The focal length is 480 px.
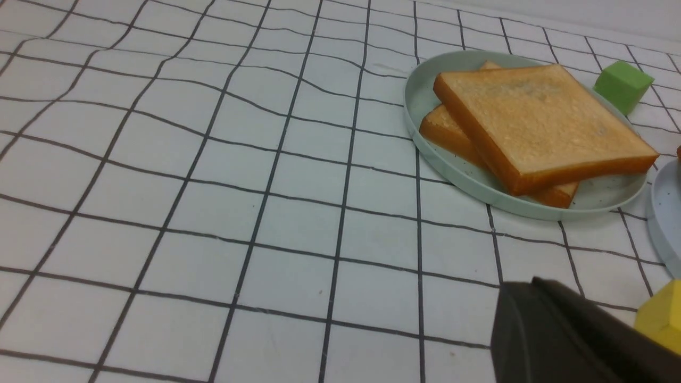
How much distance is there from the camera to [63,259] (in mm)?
233

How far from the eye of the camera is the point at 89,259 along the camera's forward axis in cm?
23.6

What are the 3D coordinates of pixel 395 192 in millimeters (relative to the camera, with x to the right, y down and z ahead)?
(34, -3, 308)

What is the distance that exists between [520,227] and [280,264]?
0.514 ft

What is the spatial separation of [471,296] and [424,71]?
7.99 inches

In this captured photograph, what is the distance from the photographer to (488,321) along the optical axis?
0.835ft

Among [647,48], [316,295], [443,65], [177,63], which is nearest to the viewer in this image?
[316,295]

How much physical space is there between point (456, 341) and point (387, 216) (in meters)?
0.085

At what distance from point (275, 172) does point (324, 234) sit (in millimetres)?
55

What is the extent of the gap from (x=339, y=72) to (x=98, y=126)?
0.183 meters

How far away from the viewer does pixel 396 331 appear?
0.241m

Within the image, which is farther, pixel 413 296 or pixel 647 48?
pixel 647 48

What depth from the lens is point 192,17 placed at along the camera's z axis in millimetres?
400

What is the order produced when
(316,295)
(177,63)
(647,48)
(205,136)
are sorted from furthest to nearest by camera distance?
(647,48) > (177,63) > (205,136) > (316,295)

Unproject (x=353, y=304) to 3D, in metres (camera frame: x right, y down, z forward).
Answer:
(0.005, 0.055, 0.247)

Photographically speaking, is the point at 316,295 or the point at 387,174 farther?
the point at 387,174

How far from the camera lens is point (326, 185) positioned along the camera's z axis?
301 mm

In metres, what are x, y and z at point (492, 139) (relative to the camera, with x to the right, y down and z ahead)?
(0.096, -0.038, 0.310)

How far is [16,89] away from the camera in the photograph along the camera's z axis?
0.305 metres

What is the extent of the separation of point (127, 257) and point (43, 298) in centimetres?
3.9

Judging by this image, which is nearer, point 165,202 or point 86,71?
point 165,202

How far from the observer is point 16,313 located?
0.692 ft

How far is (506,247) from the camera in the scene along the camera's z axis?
0.964ft
